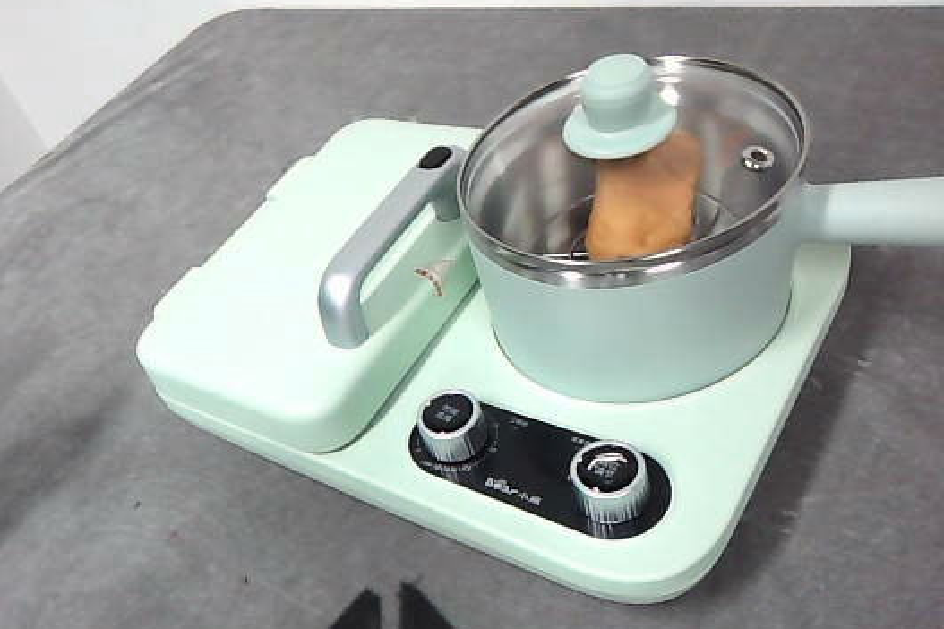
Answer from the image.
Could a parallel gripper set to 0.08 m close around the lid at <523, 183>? no
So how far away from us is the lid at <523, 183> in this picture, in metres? 0.415 m
